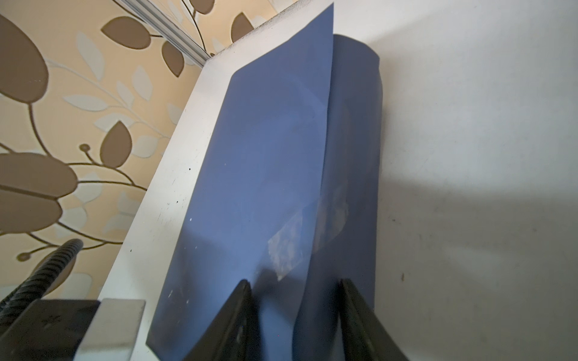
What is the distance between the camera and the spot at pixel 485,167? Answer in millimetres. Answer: 118
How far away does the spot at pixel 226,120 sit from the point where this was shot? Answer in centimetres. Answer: 18.8
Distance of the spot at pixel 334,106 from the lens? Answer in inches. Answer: 4.6
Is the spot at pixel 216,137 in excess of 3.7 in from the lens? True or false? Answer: True.
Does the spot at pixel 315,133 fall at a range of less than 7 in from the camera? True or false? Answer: True.
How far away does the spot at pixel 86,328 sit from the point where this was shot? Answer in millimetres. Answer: 108
